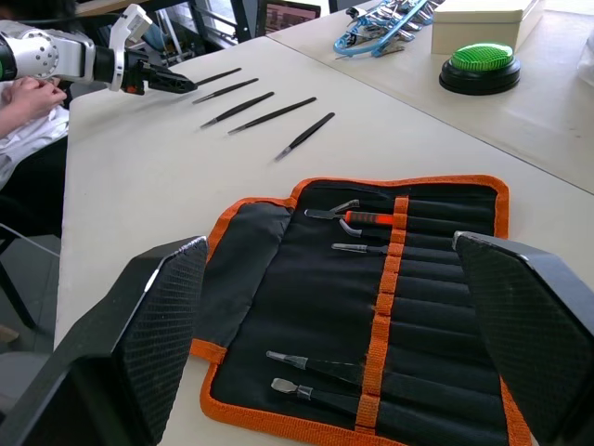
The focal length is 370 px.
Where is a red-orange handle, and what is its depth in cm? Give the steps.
Pixel: (351, 217)
Edges: (345, 216), (392, 220)
Span in pixels = sqrt((392 - 345)^2 + (220 - 216)^2) = 47 px
Physical span ≈ 3.7 cm
Depth = focal length * physical span / span in pixels = 370 * 3.7 / 47 = 29.1 cm
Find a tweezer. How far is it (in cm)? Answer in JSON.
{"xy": [248, 104], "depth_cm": 49.7}
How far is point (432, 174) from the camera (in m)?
0.322
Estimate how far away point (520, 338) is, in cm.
7.3
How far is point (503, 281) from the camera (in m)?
0.079
